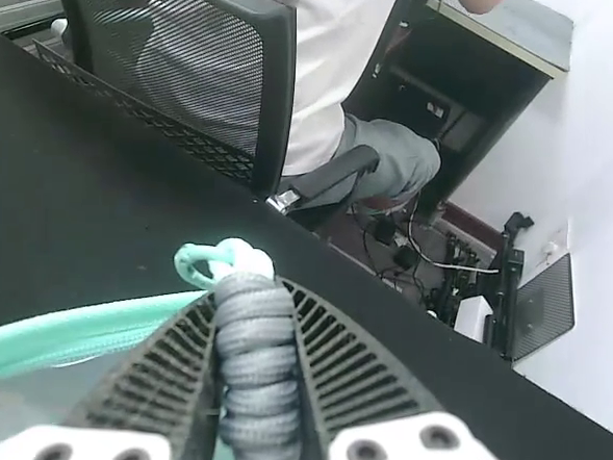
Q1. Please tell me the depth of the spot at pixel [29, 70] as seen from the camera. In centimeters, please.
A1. About 50.8 cm

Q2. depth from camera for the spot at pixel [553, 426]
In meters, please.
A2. About 0.450 m

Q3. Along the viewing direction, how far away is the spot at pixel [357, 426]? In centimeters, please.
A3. About 8.1 cm

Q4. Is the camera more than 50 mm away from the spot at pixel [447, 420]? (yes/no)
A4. Yes

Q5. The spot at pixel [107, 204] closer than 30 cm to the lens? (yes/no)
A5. No

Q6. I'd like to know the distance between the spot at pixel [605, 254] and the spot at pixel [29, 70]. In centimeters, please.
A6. About 117.4 cm

